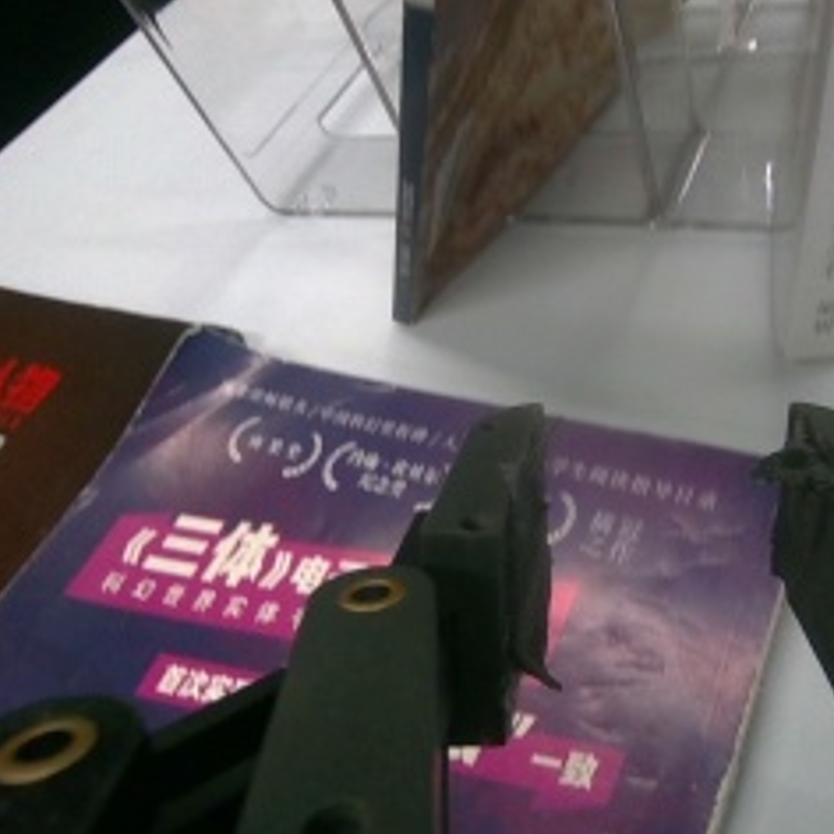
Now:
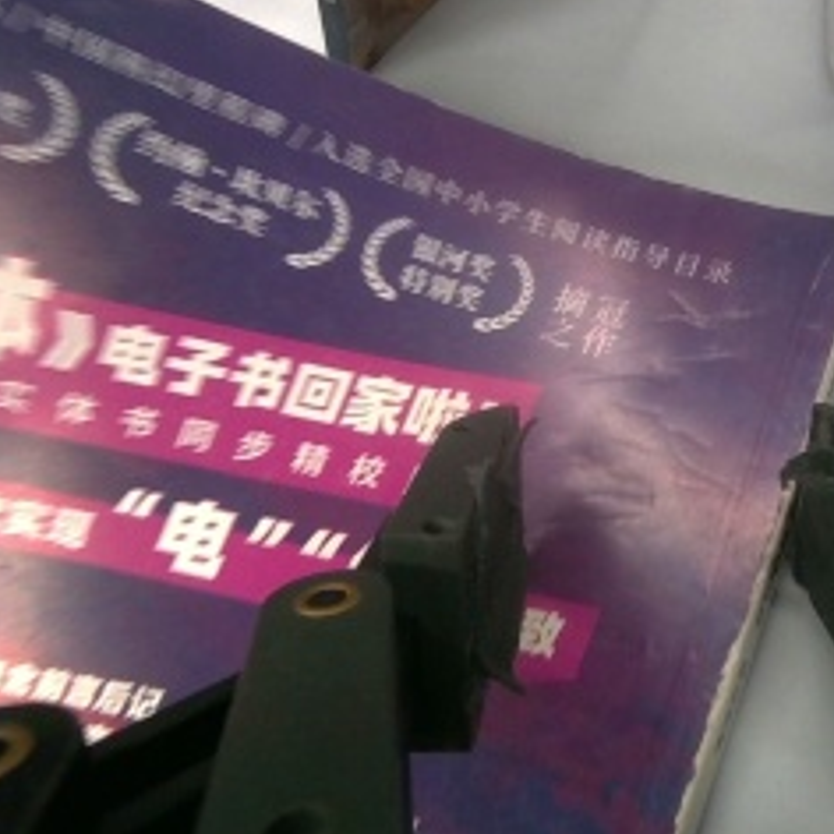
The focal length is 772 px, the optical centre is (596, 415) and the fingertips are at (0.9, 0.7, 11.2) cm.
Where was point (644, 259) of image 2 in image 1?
[654, 492]
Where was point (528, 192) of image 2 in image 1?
[574, 452]
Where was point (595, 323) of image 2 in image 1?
[618, 538]
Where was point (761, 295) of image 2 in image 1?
[738, 517]
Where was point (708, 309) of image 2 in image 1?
[699, 527]
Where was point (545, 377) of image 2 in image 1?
[583, 578]
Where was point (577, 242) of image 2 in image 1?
[607, 482]
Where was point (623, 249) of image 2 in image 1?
[639, 485]
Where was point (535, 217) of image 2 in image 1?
[578, 467]
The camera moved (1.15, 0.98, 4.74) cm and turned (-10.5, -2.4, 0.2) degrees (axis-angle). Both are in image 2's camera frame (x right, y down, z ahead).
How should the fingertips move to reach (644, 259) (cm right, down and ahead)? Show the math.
In image 1: (654, 492)
Lens distortion: small
Without the rotation = (654, 492) rotated by (10.5, 2.4, -0.2) degrees = (687, 350)
Parallax in y = 350 - 259 = 91 px
Pixels from centre = 350 - 415 = -65 px
Depth = (focal length * move down - pixels from centre * move ahead) / parallax = (772 * 0.98 - (-65) * 4.74) / 91 = (756.56 - (-308.1)) / 91 = 1064.66 / 91 = 11.7 cm
Right of the camera = (x - centre x) * depth / focal length = (644 - 596) * 11.7 / 772 = 0.7 cm
Down from the camera = (y - centre y) * depth / focal length = (259 - 415) * 11.7 / 772 = -2.4 cm
Offset = (right, down, depth) - fingertips = (0.7, -2.4, 11.7) - (0.9, 0.7, 11.2) = (-0.2, -3.1, 0.5) cm
Would the fingertips close on that exact spot? no
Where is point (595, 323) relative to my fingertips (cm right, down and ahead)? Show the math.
In image 1: (618, 538)
Lens distortion: small
Without the rotation = (618, 538) rotated by (10.5, 2.4, -0.2) degrees = (650, 395)
Parallax in y = 395 - 323 = 72 px
Pixels from centre = 395 - 415 = -20 px
Depth = (focal length * move down - pixels from centre * move ahead) / parallax = (772 * 0.98 - (-20) * 4.74) / 72 = (756.56 - (-94.8)) / 72 = 851.36 / 72 = 11.8 cm
Right of the camera = (x - centre x) * depth / focal length = (595 - 596) * 11.8 / 772 = 0.0 cm
Down from the camera = (y - centre y) * depth / focal length = (323 - 415) * 11.8 / 772 = -1.4 cm
Offset = (right, down, depth) - fingertips = (0.0, -1.4, 11.8) - (0.9, 0.7, 11.2) = (-0.9, -2.1, 0.6) cm
Would the fingertips close on that exact spot? maybe
